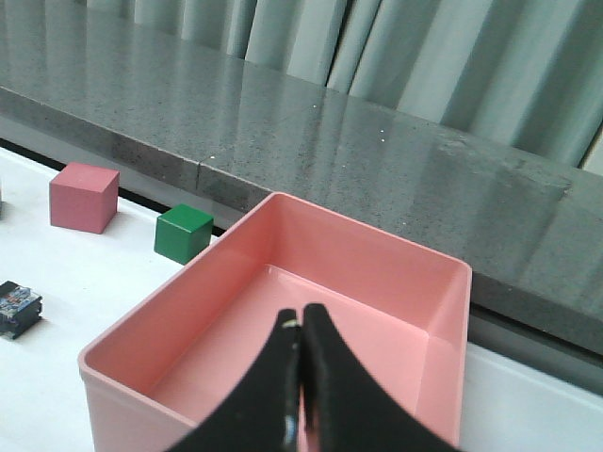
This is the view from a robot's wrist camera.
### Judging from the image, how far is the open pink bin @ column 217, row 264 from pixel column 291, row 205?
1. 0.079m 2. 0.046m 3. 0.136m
3.

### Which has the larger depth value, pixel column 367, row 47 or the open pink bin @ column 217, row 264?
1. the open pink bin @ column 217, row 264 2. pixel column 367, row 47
2.

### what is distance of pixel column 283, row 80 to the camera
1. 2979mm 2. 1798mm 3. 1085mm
3.

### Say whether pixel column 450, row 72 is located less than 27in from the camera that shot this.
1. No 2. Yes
1.

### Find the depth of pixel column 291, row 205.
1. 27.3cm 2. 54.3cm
2.

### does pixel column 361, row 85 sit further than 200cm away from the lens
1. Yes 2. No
2.

